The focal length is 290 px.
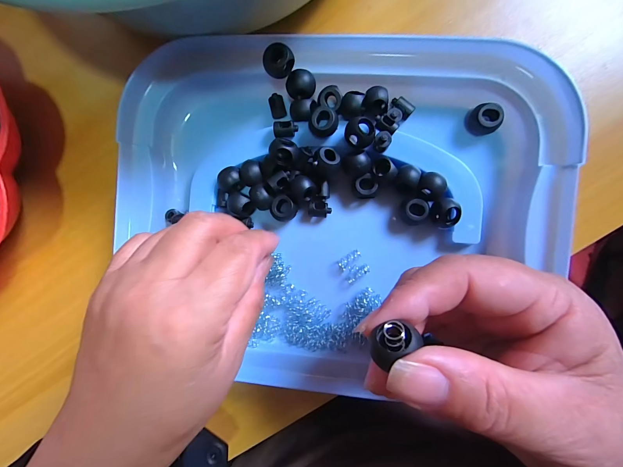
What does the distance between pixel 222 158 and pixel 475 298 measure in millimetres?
168

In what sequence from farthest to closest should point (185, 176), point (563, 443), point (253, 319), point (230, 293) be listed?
point (185, 176), point (253, 319), point (230, 293), point (563, 443)

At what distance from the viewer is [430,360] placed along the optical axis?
89 mm

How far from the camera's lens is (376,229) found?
0.19m

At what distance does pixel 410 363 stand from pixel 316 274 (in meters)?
0.11

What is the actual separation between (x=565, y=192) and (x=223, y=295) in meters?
0.19

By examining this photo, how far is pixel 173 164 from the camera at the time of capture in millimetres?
195

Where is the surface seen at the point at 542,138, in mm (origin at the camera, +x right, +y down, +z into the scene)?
(130, -54, 162)

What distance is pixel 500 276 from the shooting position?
10.0 centimetres

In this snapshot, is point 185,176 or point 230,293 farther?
point 185,176

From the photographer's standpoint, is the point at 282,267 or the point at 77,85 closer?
the point at 282,267

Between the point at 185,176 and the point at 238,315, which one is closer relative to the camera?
the point at 238,315

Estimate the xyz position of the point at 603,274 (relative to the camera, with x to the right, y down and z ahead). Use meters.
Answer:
(0.408, 0.057, 0.401)

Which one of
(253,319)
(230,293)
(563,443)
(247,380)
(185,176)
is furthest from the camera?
(185,176)

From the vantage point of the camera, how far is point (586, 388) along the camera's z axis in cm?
9.3

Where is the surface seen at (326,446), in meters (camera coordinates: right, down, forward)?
(0.011, 0.155, 0.208)

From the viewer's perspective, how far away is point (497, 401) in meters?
0.09

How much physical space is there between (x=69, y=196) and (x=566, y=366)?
304 mm

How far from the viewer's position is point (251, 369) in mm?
178

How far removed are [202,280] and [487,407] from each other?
11.0 cm

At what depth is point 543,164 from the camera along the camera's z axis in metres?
0.16

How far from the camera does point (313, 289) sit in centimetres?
19.4

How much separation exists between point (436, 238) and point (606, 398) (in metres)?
0.11
